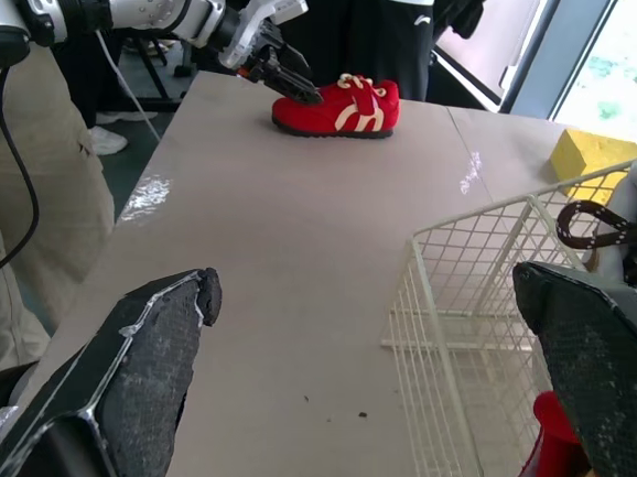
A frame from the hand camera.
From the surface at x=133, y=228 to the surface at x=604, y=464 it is 379 millimeters.
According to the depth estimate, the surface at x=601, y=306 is 73 millimeters from the camera.
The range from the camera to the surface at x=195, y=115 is 553 millimeters.
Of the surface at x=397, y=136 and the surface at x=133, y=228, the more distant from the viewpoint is the surface at x=397, y=136.
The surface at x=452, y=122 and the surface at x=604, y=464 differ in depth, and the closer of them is the surface at x=604, y=464.
